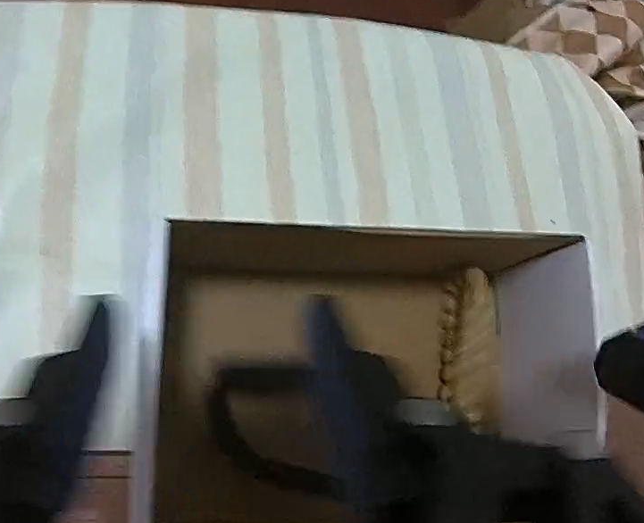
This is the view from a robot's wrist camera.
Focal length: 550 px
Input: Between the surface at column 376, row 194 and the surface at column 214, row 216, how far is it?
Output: 8.1 centimeters
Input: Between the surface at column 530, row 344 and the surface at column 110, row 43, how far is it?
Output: 25.2 centimeters
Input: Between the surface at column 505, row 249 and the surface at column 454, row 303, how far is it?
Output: 5.0 centimeters
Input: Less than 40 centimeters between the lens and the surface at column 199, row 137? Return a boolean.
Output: True
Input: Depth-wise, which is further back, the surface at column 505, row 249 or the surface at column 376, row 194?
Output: The surface at column 376, row 194
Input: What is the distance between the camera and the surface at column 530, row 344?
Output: 24.9 centimeters
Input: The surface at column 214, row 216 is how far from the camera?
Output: 24.1 centimeters
